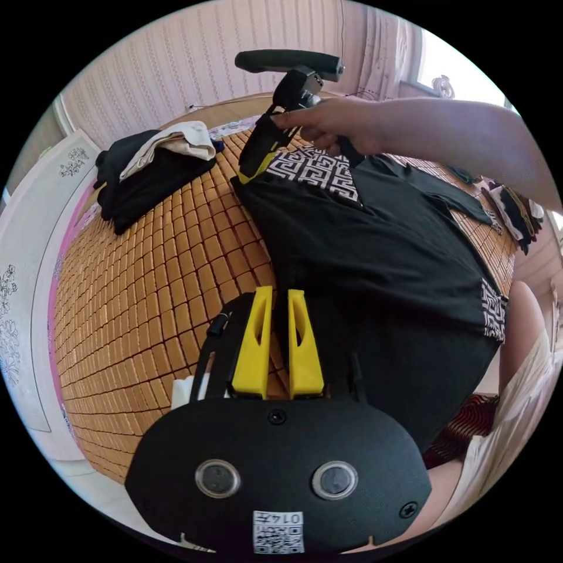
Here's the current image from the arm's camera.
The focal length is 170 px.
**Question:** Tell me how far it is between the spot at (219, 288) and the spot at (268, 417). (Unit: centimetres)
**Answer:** 18.5 centimetres.

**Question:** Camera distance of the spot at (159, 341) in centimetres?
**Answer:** 18.1 centimetres.

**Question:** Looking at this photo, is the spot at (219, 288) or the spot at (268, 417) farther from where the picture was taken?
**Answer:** The spot at (219, 288).

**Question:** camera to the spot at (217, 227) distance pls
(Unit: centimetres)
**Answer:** 24.0 centimetres.

